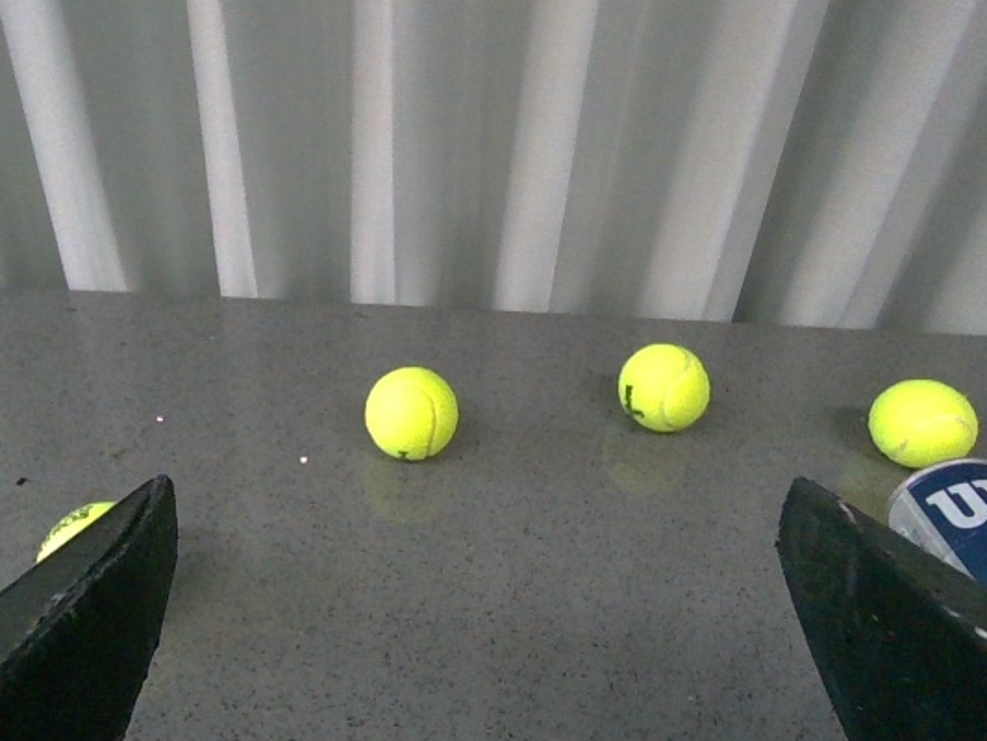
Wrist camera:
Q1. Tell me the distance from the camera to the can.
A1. 401 millimeters

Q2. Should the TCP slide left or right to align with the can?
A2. right

